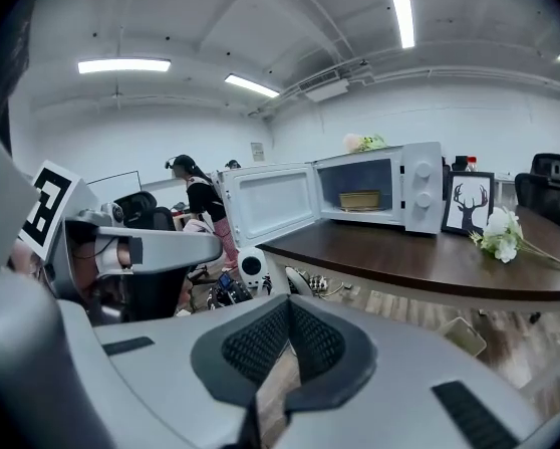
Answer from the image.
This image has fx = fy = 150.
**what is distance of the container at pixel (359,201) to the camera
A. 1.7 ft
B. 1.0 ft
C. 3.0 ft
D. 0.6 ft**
A

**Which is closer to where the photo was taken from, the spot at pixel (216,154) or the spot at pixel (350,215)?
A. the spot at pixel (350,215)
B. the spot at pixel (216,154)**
A

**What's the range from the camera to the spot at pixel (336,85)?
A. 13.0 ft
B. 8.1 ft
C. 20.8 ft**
B

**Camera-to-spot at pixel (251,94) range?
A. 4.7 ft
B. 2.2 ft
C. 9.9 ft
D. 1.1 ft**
C

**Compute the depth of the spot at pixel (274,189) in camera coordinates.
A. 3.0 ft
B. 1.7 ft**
B

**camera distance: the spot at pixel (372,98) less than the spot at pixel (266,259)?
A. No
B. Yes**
A

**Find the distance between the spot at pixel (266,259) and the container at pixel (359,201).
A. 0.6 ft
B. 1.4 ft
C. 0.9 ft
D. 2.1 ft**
B

